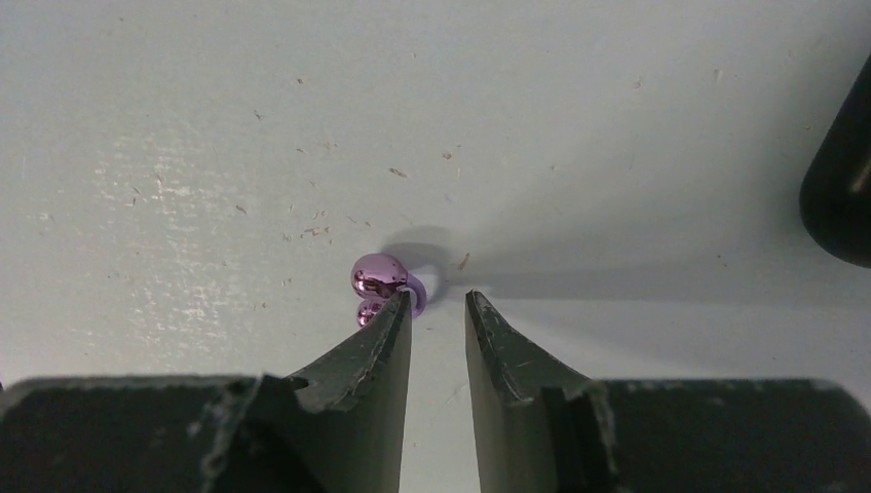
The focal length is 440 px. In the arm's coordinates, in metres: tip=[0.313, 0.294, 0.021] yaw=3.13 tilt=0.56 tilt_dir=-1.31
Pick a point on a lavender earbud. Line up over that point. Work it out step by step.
Lavender earbud: at (378, 279)
Where the gripper would land: (441, 288)
Offset right in the image: about -0.021 m
Offset up in the image: about 0.005 m
Image right, in the arm's axes = (cos(yaw), sin(yaw)) = (cos(3.13), sin(3.13)) = (-1.000, 0.012)
Image up, in the arm's axes = (-sin(yaw), cos(yaw)) = (-0.012, -1.000)
Move = offset right * image right + offset up * image up = -0.021 * (-1.000, 0.012) + 0.005 * (-0.012, -1.000) = (0.021, -0.005) m
Goal = tip + move = (0.313, 0.294) + (0.021, -0.005) = (0.334, 0.289) m
Length of the move = sqrt(0.021^2 + (-0.005)^2) = 0.022 m
Lined up to begin with (within 0.02 m)? 0.022 >= 0.02, so no
